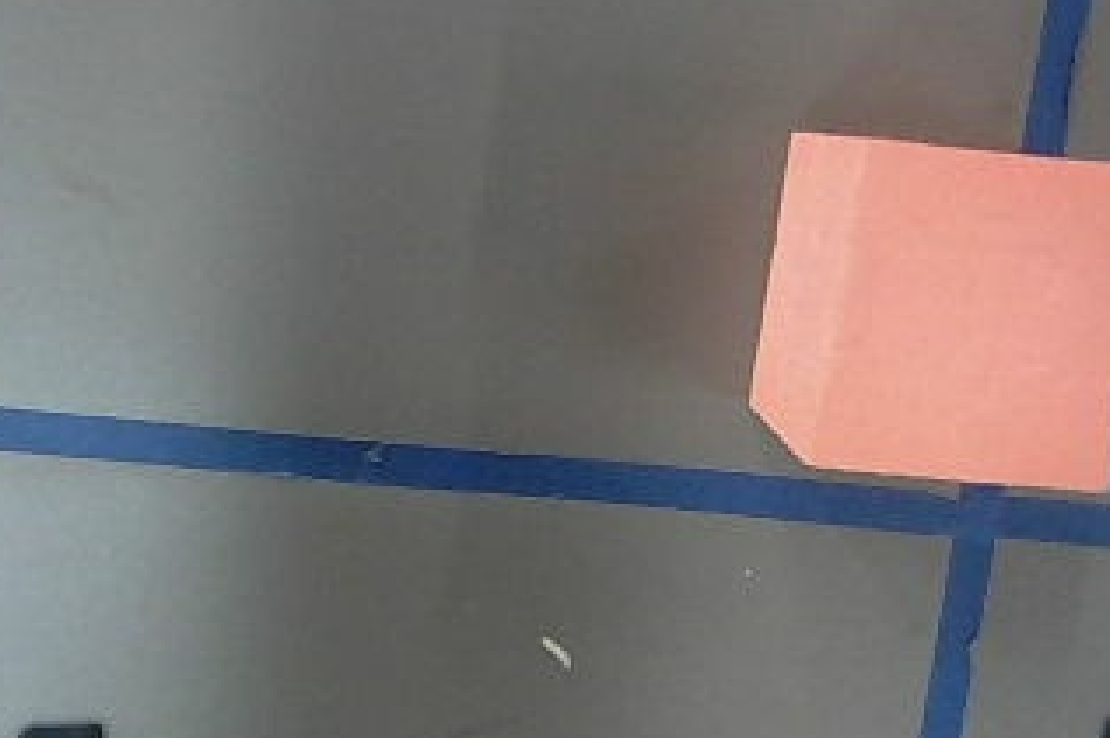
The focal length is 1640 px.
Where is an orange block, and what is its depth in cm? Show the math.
Pixel: (954, 285)
Edges: (935, 478), (967, 151)
Apparent span = sqrt((967 - 935)^2 + (478 - 151)^2) = 329 px
Real span: about 6.2 cm
Depth = focal length * real span / apparent span = 1640 * 6.2 / 329 = 30.9 cm
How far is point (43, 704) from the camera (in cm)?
37.6
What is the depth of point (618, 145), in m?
0.359
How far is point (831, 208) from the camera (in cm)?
32.0
